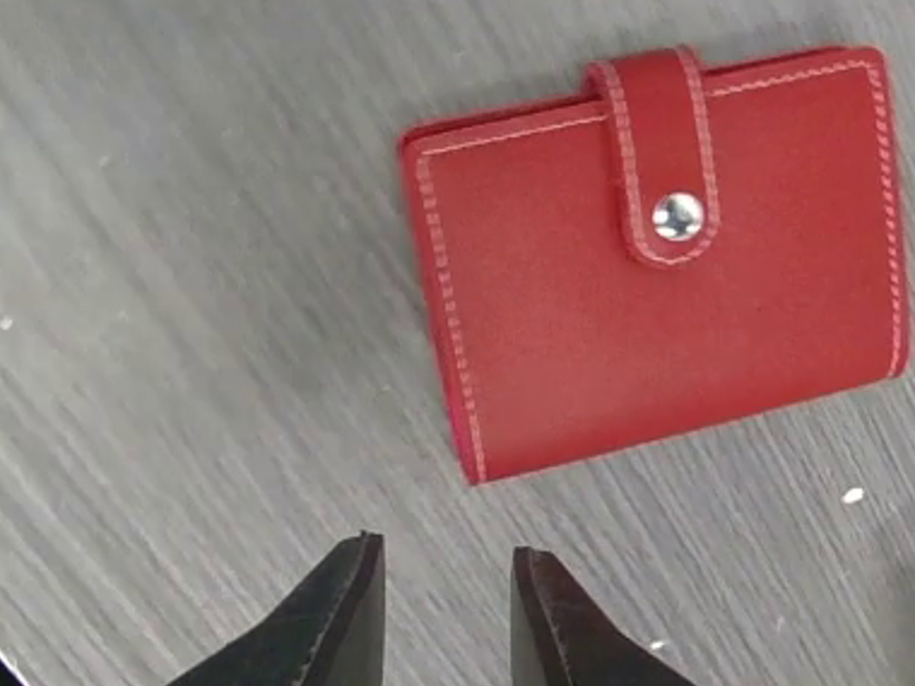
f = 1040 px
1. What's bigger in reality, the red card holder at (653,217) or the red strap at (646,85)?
red card holder
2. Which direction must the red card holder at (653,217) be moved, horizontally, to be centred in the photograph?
left
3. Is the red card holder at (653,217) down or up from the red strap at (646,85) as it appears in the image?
down
